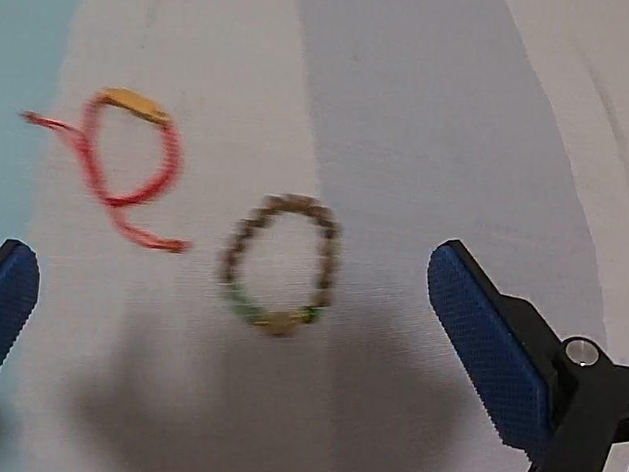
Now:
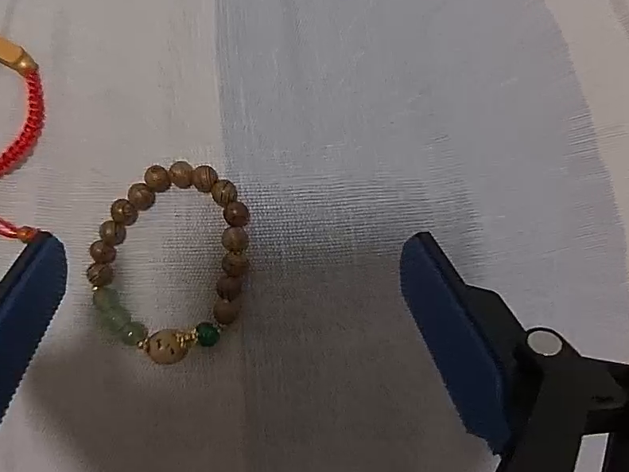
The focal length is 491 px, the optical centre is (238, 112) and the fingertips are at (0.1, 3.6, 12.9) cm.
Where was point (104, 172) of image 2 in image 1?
[228, 200]
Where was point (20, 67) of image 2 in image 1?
[155, 118]
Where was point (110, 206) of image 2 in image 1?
[233, 224]
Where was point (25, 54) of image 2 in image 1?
[158, 109]
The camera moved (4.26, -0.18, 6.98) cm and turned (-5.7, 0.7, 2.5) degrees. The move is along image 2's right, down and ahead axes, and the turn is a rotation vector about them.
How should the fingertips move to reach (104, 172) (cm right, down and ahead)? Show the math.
Same point in image 1: (228, 200)
Lens distortion: small
Corrected for the turn = (228, 200) rotated by (5.7, -0.7, -2.5) degrees = (225, 151)
Disparity in x = 225 - 104 = 121 px
Pixels from centre = 225 - 238 = -13 px
Depth = (focal length * move right - pixels from centre * move ahead) / disparity = (491 * 4.26 - (-13) * 6.98) / 121 = (2091.66 - (-90.74)) / 121 = 2182.4 / 121 = 18.0 cm
Right of the camera: about -5.1 cm
Down from the camera: about 2.3 cm
From the fingertips = (right, down, depth) - fingertips = (-5.1, 2.3, 18.0) - (0.1, 3.6, 12.9) = (-5.2, -1.3, 5.1) cm
Would the fingertips close on that exact spot? no
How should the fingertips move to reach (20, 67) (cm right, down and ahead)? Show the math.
Same point in image 1: (155, 118)
Lens distortion: too large to triangulate
Depth by eye: about 18.6 cm
Right of the camera: about -8.9 cm
Down from the camera: about -1.9 cm
From the fingertips = (right, down, depth) - fingertips = (-8.9, -1.9, 18.6) - (0.1, 3.6, 12.9) = (-9.0, -5.5, 5.7) cm
Would the fingertips close on that exact spot? no
